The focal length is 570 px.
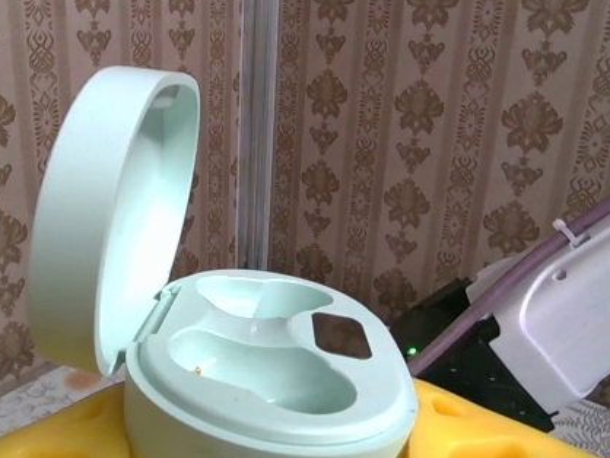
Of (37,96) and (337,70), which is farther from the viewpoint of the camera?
(337,70)

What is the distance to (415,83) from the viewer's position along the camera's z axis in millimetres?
754

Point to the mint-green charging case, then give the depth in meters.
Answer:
(266, 416), 0.066 meters

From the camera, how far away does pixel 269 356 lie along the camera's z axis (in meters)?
0.08

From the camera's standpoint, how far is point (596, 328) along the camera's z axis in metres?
0.26

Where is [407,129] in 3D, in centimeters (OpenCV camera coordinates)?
(13.7, -13.5, 77.6)

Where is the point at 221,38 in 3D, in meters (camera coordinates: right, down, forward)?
(-0.122, -0.276, 0.807)

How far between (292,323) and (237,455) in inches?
1.12

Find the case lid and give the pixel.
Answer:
[97,213]

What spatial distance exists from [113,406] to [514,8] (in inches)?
27.76

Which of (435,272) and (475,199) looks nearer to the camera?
(475,199)

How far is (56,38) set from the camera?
1.933 ft

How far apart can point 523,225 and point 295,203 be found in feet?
1.13

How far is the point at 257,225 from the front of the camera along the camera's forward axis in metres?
0.95

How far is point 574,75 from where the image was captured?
0.65m

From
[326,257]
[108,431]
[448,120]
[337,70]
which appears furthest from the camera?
[326,257]

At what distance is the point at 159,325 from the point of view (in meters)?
0.08

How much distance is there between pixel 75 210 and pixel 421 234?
2.498 ft

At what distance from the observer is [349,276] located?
2.946 ft
